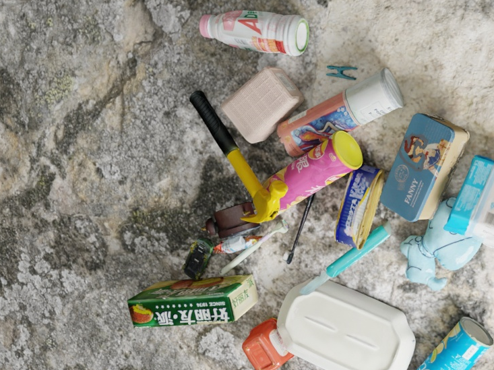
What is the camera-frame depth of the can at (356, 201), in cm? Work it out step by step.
Edges: (370, 165), (348, 244)
Actual size across the line of sight ≈ 14.5 cm
Size in the image = sqrt((370 - 348)^2 + (244 - 165)^2) = 82 px
Focal length ≈ 620 px
Distance from the camera = focal length * actual size / size in the image = 620 * 14.5 / 82 = 109.6 cm
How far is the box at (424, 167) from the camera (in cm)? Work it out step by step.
Edges: (444, 120), (400, 216)
Actual size across the line of sight ≈ 17.6 cm
Size in the image = sqrt((444 - 400)^2 + (216 - 120)^2) = 106 px
Distance from the camera = focal length * actual size / size in the image = 620 * 17.6 / 106 = 102.9 cm
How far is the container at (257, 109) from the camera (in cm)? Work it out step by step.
Edges: (236, 128), (291, 80)
Actual size across the line of sight ≈ 13.0 cm
Size in the image = sqrt((291 - 236)^2 + (128 - 80)^2) = 73 px
Distance from the camera = focal length * actual size / size in the image = 620 * 13.0 / 73 = 110.4 cm
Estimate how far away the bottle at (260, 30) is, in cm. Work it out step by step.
Edges: (199, 23), (309, 37)
Actual size across the line of sight ≈ 19.5 cm
Size in the image = sqrt((309 - 199)^2 + (37 - 23)^2) = 111 px
Distance from the camera = focal length * actual size / size in the image = 620 * 19.5 / 111 = 108.9 cm
